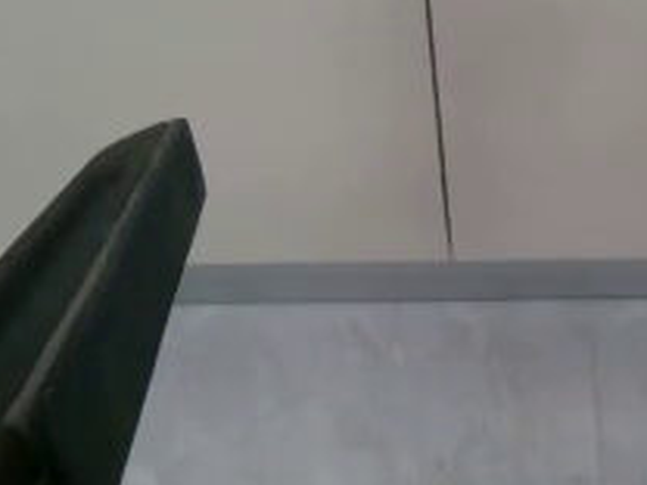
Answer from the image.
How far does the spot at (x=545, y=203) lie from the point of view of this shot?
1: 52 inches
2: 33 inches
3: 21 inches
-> 2: 33 inches
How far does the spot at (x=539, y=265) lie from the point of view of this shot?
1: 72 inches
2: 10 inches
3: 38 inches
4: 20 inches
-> 3: 38 inches
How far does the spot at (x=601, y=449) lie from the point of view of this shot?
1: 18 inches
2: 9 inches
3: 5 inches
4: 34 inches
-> 4: 34 inches
